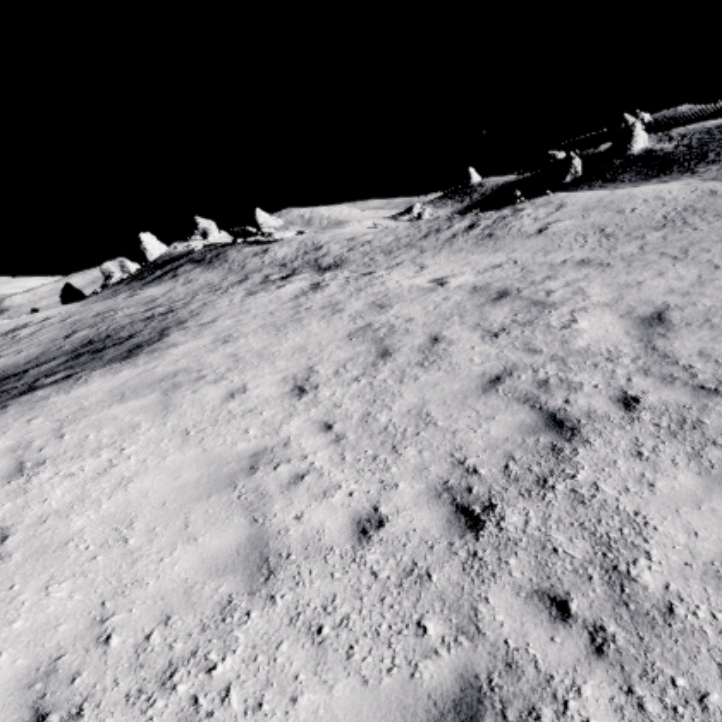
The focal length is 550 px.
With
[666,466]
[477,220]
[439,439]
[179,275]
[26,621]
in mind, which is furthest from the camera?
[179,275]

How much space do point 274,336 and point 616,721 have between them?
1018 centimetres

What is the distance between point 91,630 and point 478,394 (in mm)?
5762

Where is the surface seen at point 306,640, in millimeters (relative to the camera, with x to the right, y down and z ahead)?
(-448, 2307, 4348)

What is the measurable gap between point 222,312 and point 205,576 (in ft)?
40.2

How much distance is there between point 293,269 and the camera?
2640 cm

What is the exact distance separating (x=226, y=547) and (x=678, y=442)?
5.22 meters

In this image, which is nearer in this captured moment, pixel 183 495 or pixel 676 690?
pixel 676 690

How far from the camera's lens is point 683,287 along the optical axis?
11.7m

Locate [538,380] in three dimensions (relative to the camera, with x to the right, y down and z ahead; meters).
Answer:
(2.72, 0.33, 8.44)

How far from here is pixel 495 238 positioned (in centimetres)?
2403

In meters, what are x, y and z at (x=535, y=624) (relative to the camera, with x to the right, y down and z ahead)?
(1.39, 2.11, 4.23)

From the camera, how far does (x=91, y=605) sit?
4.95 metres

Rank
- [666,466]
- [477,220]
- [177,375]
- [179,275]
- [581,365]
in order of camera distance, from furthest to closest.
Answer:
[179,275] → [477,220] → [177,375] → [581,365] → [666,466]

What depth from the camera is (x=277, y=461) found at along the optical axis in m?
6.98

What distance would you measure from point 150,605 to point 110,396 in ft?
17.8

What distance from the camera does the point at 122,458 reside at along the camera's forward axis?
7401 mm

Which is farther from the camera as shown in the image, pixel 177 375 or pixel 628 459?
pixel 177 375

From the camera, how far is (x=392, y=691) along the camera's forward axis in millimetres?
3855

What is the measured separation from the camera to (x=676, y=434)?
6524mm

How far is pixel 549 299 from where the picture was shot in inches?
494

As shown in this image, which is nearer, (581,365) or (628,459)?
(628,459)

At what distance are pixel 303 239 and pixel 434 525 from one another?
2979 cm
